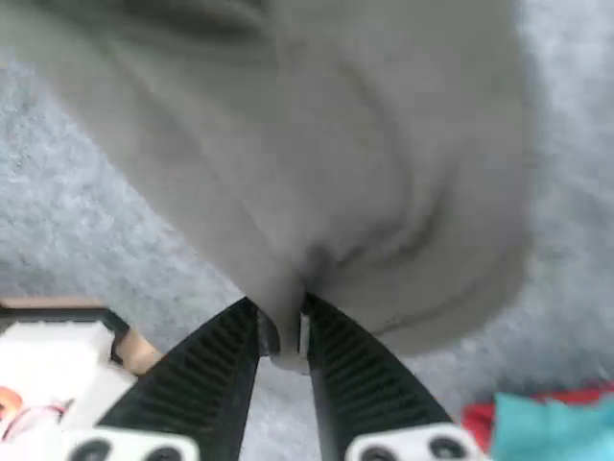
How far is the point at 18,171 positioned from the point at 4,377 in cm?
11.3

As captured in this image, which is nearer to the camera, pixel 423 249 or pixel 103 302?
pixel 423 249

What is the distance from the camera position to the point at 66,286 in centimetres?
20.2

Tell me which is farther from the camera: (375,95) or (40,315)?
(40,315)

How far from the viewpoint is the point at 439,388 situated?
0.683 ft

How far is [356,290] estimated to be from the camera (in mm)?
167

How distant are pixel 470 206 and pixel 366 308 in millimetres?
56

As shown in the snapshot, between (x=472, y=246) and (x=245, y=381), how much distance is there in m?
0.10

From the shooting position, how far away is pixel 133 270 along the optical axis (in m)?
0.19

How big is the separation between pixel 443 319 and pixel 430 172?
63 millimetres

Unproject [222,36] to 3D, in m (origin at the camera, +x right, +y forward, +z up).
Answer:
(-0.028, 0.130, 0.058)

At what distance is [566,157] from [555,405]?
105mm

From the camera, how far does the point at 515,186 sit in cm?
15.0

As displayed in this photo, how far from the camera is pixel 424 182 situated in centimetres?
14.7

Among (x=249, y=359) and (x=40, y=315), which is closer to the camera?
(x=249, y=359)

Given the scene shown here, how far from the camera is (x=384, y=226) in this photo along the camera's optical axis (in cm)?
15.6

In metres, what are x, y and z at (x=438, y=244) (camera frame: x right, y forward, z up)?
(0.045, 0.157, -0.005)

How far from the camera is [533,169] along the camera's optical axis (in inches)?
5.90

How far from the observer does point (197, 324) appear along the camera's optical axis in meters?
0.20

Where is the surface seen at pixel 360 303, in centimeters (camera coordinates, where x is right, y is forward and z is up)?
(1.7, 16.9, -2.9)

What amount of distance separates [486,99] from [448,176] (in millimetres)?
26

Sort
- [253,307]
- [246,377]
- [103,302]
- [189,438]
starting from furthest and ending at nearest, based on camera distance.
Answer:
[103,302], [253,307], [246,377], [189,438]

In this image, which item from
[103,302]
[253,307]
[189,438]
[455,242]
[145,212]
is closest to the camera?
[189,438]
